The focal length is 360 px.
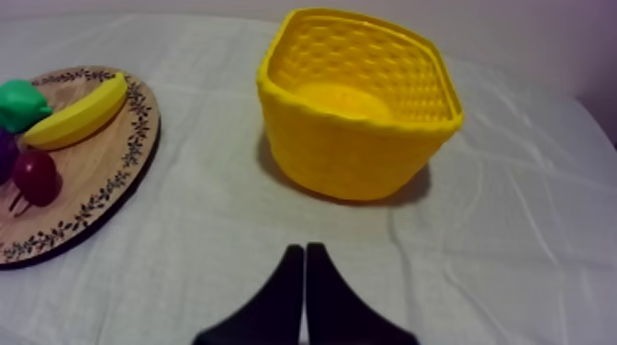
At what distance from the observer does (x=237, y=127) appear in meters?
0.383

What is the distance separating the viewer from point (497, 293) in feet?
0.955

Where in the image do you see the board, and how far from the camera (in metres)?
(110, 174), 0.296 metres

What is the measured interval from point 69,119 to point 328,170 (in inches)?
10.69

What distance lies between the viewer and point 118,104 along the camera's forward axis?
0.348 m

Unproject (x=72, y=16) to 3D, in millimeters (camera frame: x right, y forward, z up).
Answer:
(-493, 536, 316)

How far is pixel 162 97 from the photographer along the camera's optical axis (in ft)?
1.307

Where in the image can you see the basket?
(358, 110)

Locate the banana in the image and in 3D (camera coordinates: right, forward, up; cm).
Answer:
(77, 111), at (-25.2, 30.7, 6.5)

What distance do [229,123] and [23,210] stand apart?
0.799 feet

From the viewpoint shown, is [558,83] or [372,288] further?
[558,83]

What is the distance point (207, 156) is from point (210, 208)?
0.214 feet

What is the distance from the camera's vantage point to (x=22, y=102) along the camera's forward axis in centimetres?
30.2

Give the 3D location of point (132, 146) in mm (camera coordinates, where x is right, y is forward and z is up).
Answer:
(-186, 322, 28)

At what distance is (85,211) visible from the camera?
263 millimetres

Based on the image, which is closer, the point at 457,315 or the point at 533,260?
the point at 457,315

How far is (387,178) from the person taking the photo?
31.0 centimetres

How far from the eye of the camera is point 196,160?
1.120ft

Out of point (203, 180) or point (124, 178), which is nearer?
point (124, 178)

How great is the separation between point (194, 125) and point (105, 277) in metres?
0.195
